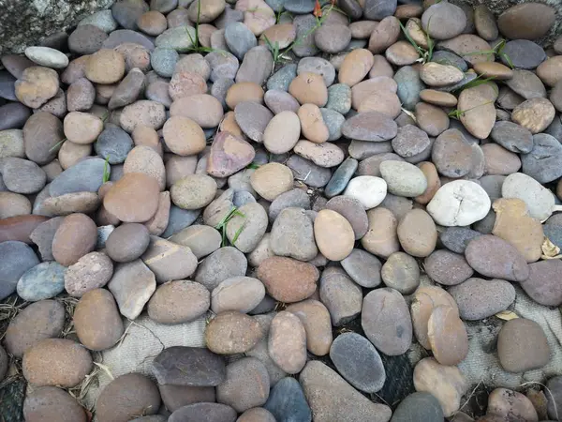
how wide is the green sprout seen at column 226, row 222, more than 42 millimetres? (Y/N)
Answer:
N.
how wide the white pebble seen at column 459, row 203 is in millimetres? Just the number.
Answer:
41
What's the camera depth reading for the pebble seen at column 189, row 368 in millimetres? Just the number.
Answer:
562
